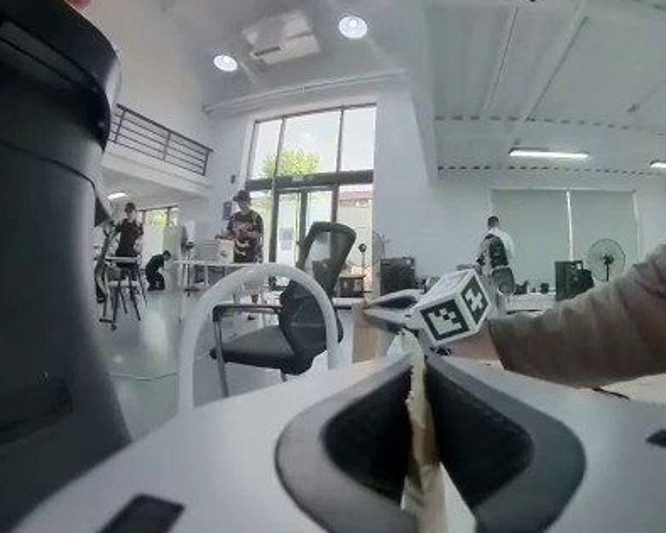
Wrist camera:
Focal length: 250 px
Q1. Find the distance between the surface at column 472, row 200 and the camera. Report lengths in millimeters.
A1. Approx. 4285 mm.

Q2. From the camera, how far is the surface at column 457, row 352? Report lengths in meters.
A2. Approx. 0.330 m.

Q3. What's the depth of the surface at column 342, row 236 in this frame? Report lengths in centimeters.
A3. Approx. 123.3 cm.

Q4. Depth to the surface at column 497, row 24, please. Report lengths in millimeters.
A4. Approx. 1114 mm.

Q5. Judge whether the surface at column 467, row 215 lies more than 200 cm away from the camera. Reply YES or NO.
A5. YES.

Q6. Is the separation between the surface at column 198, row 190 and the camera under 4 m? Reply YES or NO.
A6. NO.

